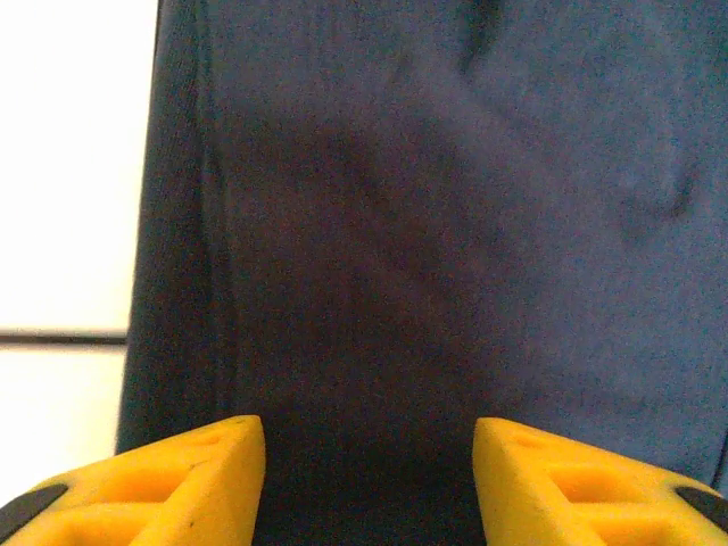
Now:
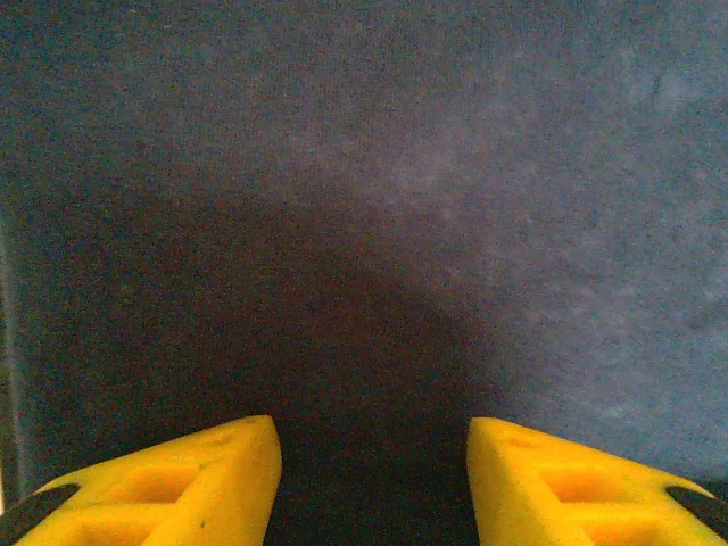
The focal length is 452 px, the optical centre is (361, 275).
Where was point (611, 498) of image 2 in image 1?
on the gripper
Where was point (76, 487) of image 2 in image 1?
on the gripper
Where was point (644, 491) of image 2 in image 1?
on the gripper
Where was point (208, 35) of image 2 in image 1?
out of view
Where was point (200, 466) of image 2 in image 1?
on the gripper
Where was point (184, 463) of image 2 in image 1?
on the gripper
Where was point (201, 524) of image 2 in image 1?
on the gripper
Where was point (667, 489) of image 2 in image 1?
on the gripper
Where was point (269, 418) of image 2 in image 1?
on the gripper
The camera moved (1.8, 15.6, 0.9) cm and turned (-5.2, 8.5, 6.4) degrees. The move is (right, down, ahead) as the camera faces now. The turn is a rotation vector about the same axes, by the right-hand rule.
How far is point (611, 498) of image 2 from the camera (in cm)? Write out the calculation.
Same point in image 1: it moves with the camera, so can't triangulate
Depth: about 6.7 cm
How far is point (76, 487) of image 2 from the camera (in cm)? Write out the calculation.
Same point in image 1: it moves with the camera, so can't triangulate
Depth: about 6.3 cm
